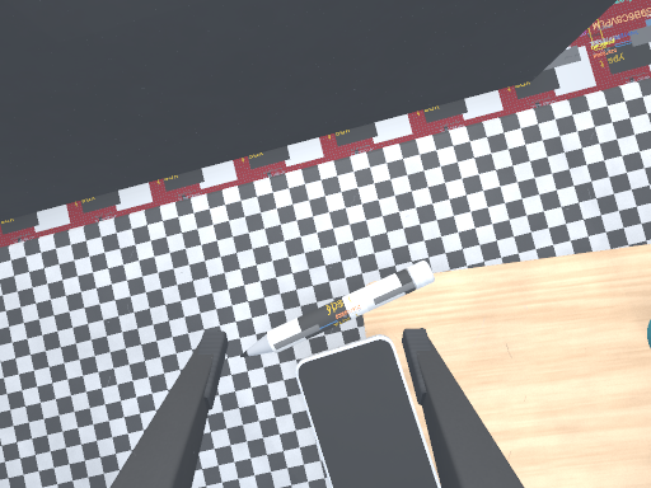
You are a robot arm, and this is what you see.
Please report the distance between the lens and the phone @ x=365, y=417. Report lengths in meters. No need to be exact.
About 0.25 m.

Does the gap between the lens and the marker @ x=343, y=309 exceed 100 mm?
Yes.

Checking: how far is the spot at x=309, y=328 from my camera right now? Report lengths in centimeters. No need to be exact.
That's 24 cm.

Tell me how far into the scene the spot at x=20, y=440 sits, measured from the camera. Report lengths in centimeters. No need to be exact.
It's roughly 27 cm from the lens.

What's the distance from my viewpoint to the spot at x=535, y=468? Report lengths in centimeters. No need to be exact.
Depth: 25 cm.

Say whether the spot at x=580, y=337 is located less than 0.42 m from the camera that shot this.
Yes.

